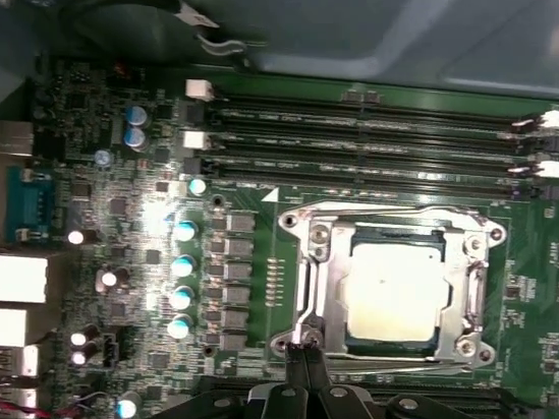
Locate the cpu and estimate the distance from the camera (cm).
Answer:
(392,292), 17.5 cm

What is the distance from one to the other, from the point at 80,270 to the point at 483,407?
19.3 centimetres

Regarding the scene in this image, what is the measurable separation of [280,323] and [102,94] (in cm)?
12.9

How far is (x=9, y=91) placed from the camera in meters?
0.13

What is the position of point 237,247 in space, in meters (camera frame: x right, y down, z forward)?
(-0.018, 0.016, 0.173)

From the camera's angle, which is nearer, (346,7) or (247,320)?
(346,7)

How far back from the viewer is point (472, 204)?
0.601 feet

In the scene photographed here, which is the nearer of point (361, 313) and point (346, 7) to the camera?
point (346, 7)

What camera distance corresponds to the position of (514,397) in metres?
0.18

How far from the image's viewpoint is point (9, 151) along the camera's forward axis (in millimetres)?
151

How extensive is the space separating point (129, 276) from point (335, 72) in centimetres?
12.8

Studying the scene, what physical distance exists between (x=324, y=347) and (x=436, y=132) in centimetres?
10.8

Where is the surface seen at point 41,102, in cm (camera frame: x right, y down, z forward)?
(-10.2, -4.6, 17.4)

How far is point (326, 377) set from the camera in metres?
0.13

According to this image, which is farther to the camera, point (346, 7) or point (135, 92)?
point (135, 92)

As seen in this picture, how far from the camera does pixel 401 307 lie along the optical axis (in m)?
0.17

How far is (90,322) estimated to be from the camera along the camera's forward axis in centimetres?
17.7

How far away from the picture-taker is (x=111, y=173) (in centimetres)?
17.8
